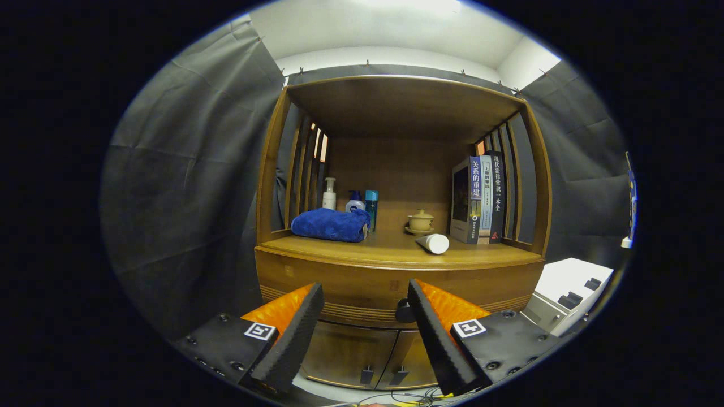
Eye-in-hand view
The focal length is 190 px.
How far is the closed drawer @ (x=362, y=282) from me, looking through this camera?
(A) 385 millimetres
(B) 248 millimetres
(B)
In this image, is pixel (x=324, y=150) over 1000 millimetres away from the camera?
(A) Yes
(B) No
(B)
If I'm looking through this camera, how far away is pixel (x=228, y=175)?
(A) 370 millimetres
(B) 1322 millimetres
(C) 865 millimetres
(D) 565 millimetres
(D)
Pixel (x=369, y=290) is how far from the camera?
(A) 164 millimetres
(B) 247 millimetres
(B)
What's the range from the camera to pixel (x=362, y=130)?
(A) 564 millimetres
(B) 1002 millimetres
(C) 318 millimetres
(A)
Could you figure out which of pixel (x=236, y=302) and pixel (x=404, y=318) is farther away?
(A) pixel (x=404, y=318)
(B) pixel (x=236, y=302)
(B)
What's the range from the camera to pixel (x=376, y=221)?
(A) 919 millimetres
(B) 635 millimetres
(B)
